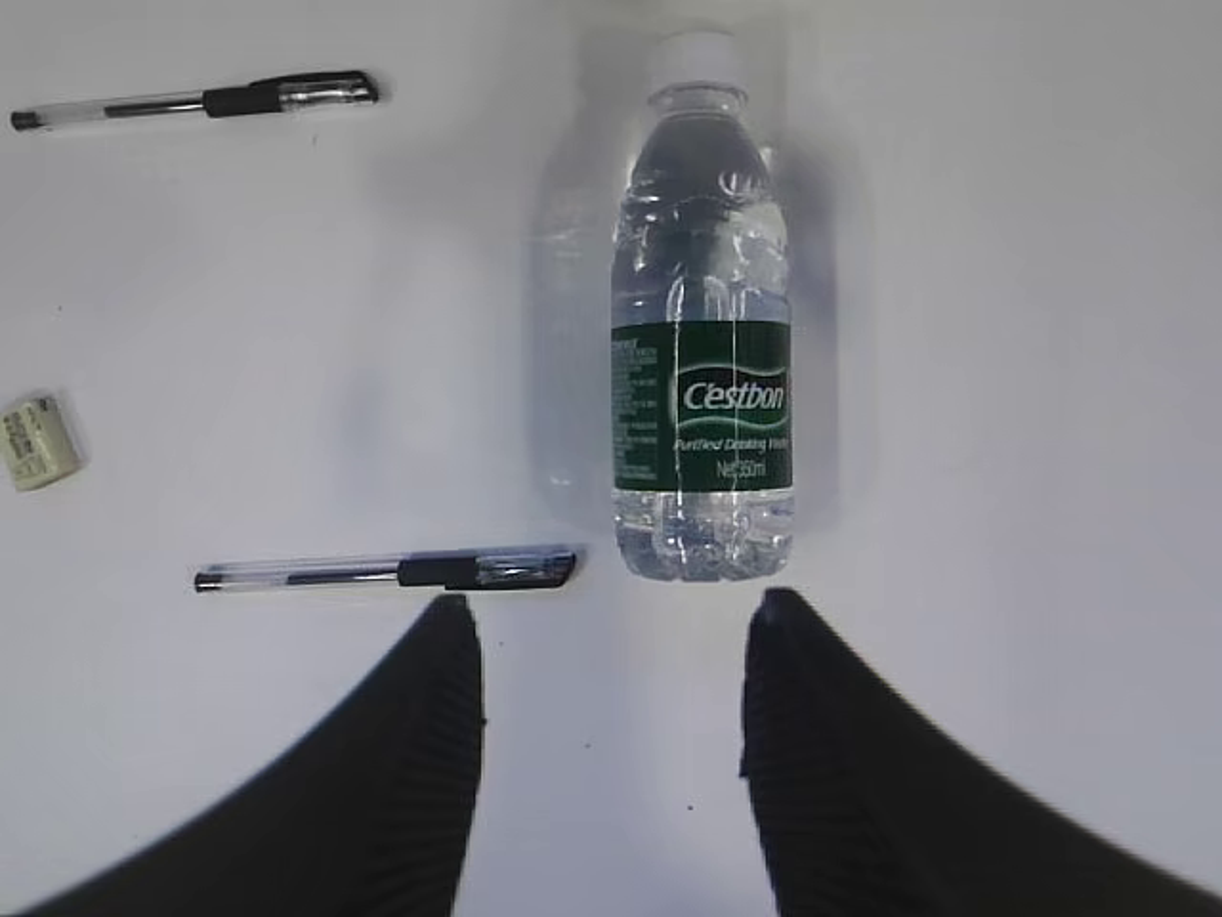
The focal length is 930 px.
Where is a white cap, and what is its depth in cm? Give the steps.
Pixel: (690, 58)
Opposite edges: (650, 63), (740, 60)
Size in the image = sqrt((740 - 650)^2 + (63 - 60)^2) = 90 px
Actual size ≈ 2.9 cm
Depth = focal length * actual size / size in the image = 930 * 2.9 / 90 = 30.0 cm
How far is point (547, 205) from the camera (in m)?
0.352
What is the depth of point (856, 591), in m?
0.339
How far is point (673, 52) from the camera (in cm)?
30.4
